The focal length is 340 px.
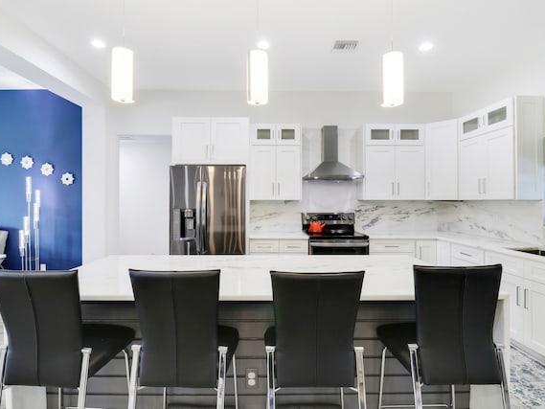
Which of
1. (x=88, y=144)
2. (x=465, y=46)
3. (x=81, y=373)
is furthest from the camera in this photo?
(x=88, y=144)

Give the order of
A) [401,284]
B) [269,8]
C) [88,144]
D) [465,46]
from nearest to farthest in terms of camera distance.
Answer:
[401,284]
[269,8]
[465,46]
[88,144]

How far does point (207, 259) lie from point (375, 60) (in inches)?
112

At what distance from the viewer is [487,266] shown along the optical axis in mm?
1479

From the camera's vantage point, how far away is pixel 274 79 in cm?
425

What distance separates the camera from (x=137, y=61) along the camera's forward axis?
12.1ft

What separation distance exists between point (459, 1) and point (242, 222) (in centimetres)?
289

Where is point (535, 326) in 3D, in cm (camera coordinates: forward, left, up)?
(284, -215, -99)

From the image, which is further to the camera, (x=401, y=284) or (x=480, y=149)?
(x=480, y=149)

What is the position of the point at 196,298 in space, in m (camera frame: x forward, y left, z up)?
(1.42, 0.32, -0.40)

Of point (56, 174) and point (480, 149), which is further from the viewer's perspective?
point (56, 174)

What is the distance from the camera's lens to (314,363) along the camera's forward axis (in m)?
1.46

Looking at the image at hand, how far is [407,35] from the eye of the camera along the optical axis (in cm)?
317

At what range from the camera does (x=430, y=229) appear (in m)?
4.91

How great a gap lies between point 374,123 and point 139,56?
3105 mm

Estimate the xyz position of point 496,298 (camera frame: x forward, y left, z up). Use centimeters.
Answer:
(150, -97, -41)

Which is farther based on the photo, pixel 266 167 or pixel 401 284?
pixel 266 167

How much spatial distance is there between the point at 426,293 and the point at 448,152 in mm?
3336

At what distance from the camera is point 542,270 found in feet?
9.03

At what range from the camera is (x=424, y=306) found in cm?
149

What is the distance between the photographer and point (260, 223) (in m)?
4.86

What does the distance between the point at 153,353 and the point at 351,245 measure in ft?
9.93

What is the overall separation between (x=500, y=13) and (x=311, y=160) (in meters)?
2.56
